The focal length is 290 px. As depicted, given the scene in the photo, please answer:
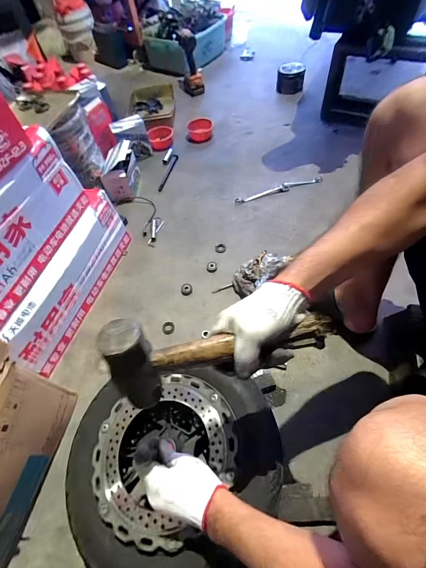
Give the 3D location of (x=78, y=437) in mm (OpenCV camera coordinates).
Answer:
(-261, 297, 554)

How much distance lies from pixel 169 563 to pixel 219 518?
0.17 metres

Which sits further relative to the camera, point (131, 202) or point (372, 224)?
point (131, 202)

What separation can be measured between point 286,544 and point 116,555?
0.989 ft

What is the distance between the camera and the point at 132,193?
1.11 m

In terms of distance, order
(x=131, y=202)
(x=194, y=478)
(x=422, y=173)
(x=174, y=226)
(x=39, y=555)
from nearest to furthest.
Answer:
(x=422, y=173) < (x=194, y=478) < (x=39, y=555) < (x=174, y=226) < (x=131, y=202)

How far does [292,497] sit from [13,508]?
50.0 cm

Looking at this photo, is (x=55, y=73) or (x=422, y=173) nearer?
(x=422, y=173)

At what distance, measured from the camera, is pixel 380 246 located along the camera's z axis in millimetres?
338

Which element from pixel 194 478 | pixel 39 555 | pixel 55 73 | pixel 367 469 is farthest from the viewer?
pixel 55 73

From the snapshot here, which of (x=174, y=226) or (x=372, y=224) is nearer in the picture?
(x=372, y=224)

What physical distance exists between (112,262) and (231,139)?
772 millimetres

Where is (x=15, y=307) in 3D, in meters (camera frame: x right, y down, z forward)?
(-0.407, 0.049, 0.590)

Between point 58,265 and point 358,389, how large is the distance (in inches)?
29.22

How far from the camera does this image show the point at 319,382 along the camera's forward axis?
65.2cm

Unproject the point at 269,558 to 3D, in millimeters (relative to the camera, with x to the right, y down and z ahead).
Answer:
(60, 294, 307)

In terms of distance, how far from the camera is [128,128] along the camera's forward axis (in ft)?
3.75

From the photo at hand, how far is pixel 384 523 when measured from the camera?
0.20 meters

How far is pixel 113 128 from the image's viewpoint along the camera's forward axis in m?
1.13

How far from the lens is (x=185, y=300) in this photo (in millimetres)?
796

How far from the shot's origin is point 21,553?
53.4 cm

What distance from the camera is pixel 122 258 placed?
2.984ft

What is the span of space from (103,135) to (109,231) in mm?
533
